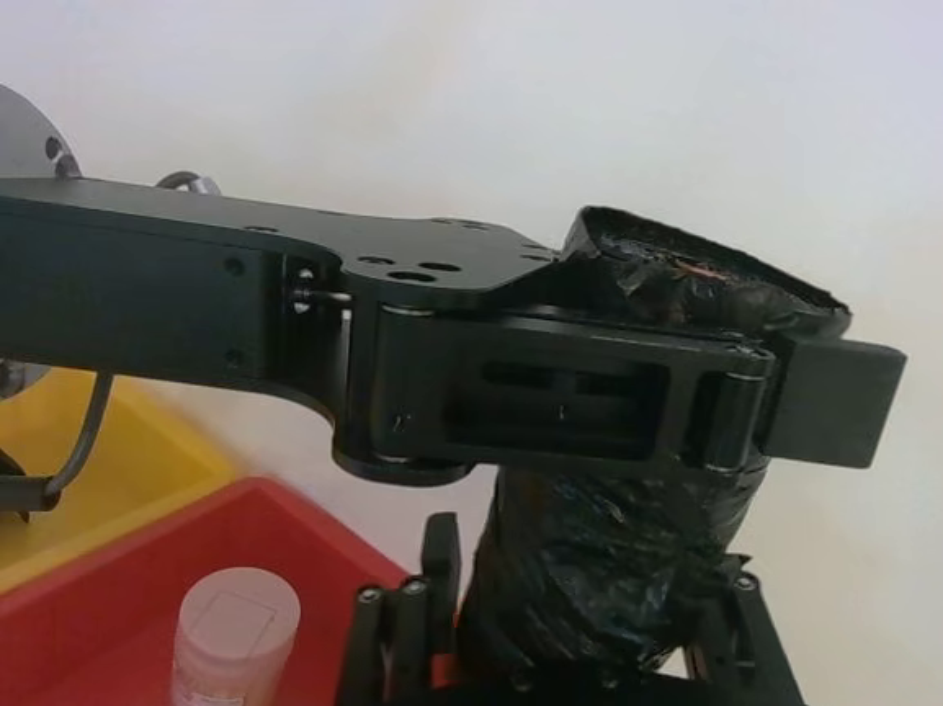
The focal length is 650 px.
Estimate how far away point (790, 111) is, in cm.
22.1
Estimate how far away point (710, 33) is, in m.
0.226
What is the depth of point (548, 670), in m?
0.113
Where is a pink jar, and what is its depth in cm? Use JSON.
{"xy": [237, 620], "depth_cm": 27.4}
